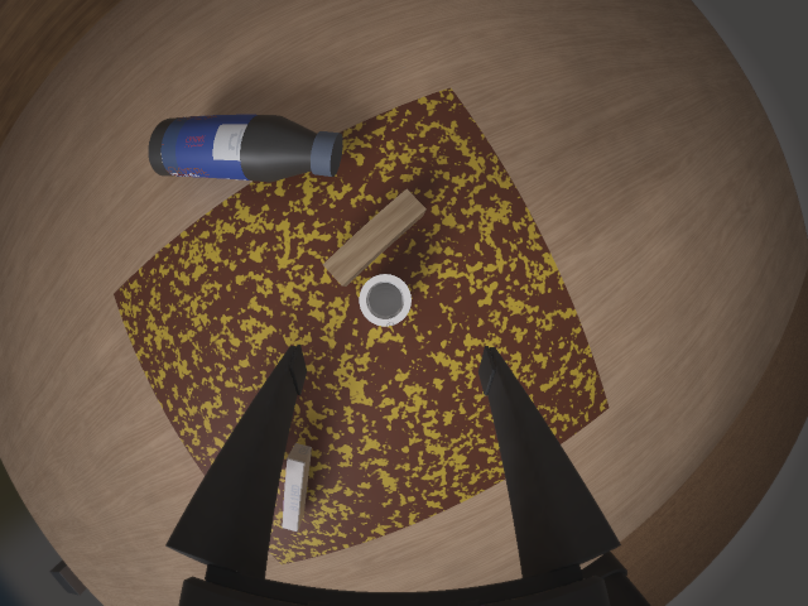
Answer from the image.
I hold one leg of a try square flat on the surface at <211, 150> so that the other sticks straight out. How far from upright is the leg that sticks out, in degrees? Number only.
30
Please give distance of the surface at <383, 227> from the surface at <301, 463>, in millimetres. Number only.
170
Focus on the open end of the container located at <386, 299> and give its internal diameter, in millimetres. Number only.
23
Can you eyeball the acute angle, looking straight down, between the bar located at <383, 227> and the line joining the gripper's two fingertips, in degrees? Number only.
44
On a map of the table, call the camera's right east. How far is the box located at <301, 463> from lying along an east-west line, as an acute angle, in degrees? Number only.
78
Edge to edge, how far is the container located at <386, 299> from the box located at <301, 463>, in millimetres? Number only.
111
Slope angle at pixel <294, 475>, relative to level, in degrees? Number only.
0
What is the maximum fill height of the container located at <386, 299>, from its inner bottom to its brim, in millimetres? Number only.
23
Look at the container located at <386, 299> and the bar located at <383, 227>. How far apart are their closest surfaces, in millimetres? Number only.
9
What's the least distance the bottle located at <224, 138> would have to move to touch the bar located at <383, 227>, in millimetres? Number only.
39
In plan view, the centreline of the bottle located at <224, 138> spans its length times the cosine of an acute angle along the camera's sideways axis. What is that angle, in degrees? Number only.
11
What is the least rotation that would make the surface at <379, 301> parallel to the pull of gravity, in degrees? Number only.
90
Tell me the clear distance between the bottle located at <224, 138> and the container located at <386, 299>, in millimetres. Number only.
72
